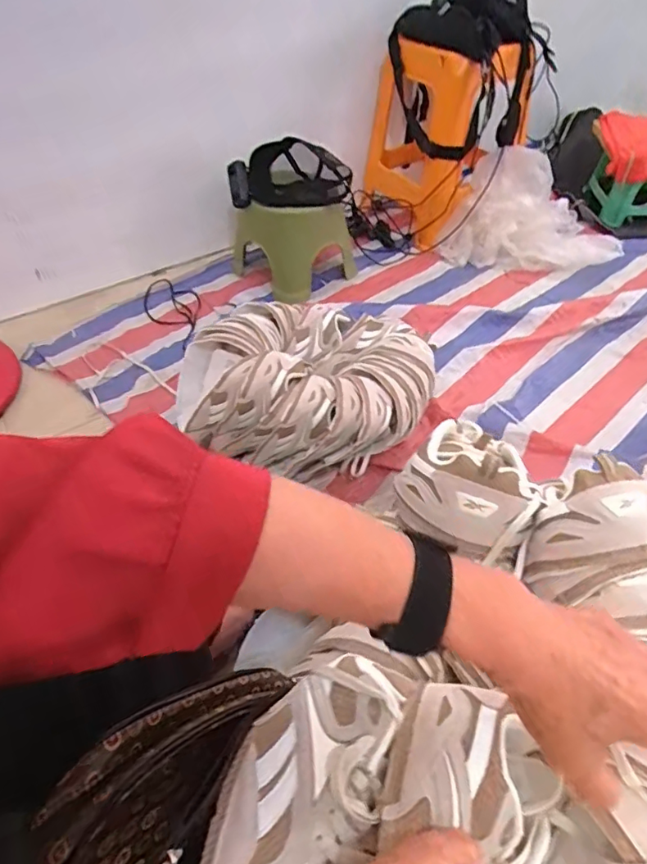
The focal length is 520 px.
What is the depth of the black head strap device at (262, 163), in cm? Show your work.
Endpoints: (227, 174), (352, 170)
Actual size ≈ 32.9 cm
Apparent size = √((352 - 227)² + (174 - 170)²) = 125 px
Depth = focal length · actual size / apparent size = 520 · 32.9 / 125 = 136.9 cm
